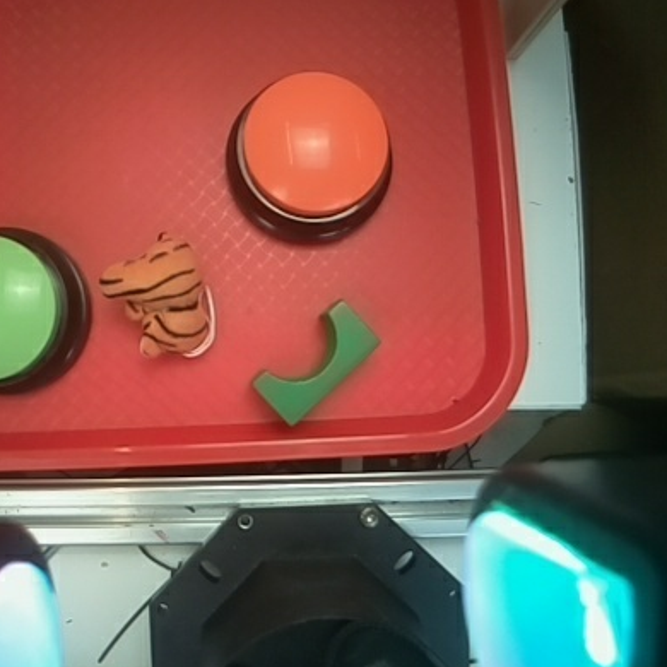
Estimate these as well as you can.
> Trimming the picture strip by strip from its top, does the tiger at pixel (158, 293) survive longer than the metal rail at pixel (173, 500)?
No.
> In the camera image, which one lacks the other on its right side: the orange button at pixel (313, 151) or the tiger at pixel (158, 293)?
The orange button.
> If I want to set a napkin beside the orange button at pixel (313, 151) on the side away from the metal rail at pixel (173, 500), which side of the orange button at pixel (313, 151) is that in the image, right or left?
Right.
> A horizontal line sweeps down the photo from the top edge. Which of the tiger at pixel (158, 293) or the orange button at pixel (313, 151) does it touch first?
The orange button.
